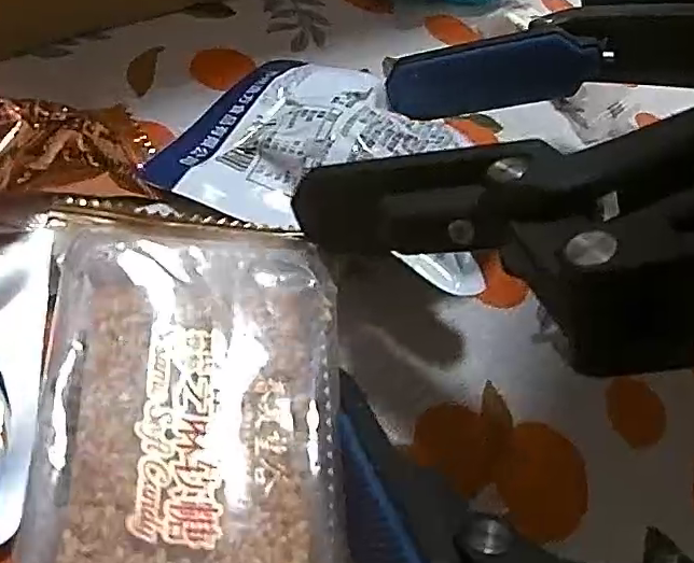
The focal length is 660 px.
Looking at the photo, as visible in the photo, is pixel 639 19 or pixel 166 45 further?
pixel 166 45

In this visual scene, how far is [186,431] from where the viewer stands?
100mm

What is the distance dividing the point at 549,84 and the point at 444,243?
72 mm

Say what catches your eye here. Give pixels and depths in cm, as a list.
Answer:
- cloth [592,489]: 13.9 cm
- candy bar [188,478]: 9.6 cm

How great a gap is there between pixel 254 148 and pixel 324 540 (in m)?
0.097

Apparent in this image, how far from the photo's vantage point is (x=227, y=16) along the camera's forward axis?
205mm

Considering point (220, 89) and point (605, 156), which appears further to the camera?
point (220, 89)

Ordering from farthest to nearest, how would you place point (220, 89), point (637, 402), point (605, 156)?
point (220, 89) → point (637, 402) → point (605, 156)

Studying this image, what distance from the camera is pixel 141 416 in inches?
3.91

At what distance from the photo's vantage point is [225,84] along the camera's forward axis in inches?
7.24

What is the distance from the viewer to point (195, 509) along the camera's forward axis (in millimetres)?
94

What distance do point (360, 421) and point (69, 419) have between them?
4.7 cm

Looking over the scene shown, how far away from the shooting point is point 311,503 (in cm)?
10.0

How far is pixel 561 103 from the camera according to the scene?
22.0cm

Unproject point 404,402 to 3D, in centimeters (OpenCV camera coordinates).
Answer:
(1.3, 2.5, 14.0)

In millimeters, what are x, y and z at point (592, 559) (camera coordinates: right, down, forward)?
(57, 59, 129)

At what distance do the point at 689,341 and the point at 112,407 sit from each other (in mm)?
85

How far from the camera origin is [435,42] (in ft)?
0.732
